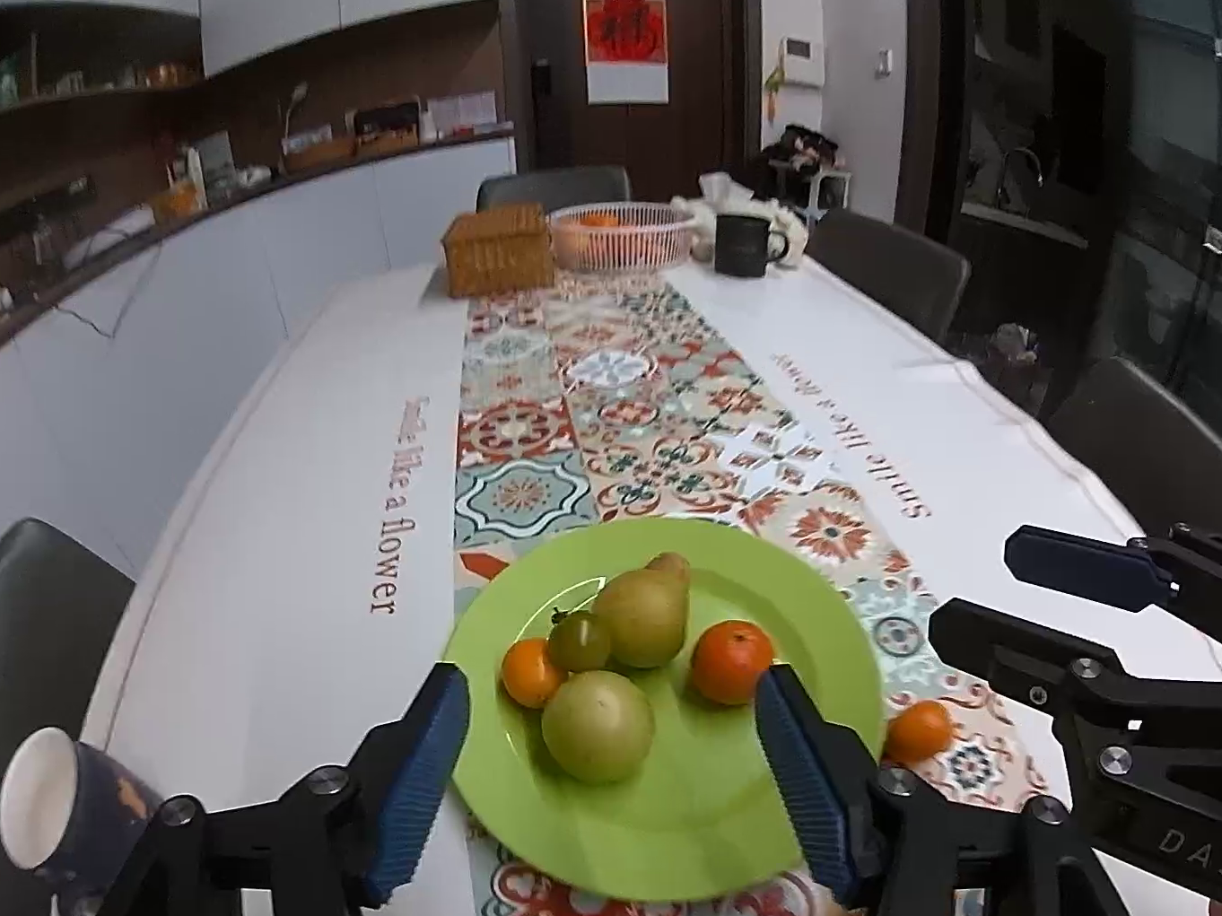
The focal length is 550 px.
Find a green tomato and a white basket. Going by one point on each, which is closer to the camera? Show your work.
Green tomato: pixel (580, 645), depth ≈ 23.9 cm
White basket: pixel (650, 236), depth ≈ 75.9 cm
Depths: 23.9 < 75.9
Closer: green tomato
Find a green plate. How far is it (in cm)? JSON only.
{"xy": [695, 824], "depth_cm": 21.1}
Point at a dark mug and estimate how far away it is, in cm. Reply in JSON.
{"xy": [745, 252], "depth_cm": 74.2}
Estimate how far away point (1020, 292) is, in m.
1.693
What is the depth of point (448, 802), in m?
0.229
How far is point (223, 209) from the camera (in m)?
1.094
